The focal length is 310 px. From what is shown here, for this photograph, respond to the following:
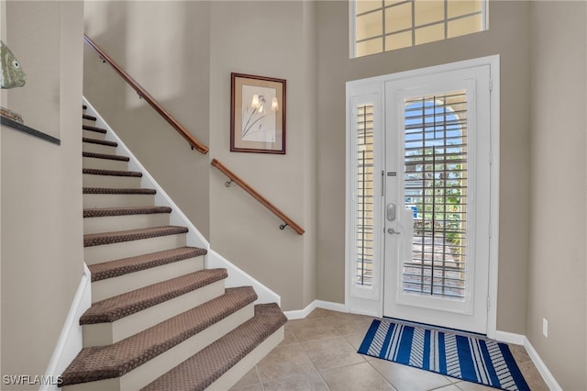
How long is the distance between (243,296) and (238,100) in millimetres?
1690

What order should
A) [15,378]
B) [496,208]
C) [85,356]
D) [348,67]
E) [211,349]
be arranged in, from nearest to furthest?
[15,378] < [85,356] < [211,349] < [496,208] < [348,67]

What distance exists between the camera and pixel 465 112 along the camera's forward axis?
2568 millimetres

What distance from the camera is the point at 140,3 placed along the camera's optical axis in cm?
309

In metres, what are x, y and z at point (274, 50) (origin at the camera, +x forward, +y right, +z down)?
(2.86, -0.17, -1.34)

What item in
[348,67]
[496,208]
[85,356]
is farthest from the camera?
[348,67]

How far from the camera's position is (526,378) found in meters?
1.98

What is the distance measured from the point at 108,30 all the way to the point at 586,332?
180 inches

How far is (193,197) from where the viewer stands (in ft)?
9.16

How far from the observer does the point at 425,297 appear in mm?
2732

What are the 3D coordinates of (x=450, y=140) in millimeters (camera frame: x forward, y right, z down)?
(2611, 1332, -462)

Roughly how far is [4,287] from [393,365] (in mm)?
2183

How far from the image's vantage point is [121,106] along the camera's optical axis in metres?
3.25

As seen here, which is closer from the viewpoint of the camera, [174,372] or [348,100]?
[174,372]

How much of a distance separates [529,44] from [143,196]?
3461 millimetres

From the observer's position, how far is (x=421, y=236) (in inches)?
108

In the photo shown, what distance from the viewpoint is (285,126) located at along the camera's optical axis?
9.46ft

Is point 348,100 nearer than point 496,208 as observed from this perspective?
No

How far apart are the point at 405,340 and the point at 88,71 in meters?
4.31

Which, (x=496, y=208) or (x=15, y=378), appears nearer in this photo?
(x=15, y=378)

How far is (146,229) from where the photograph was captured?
2553 mm

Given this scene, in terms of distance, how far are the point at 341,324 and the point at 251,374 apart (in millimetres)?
1042

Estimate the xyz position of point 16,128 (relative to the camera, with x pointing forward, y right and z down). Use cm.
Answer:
(108, -97, -23)
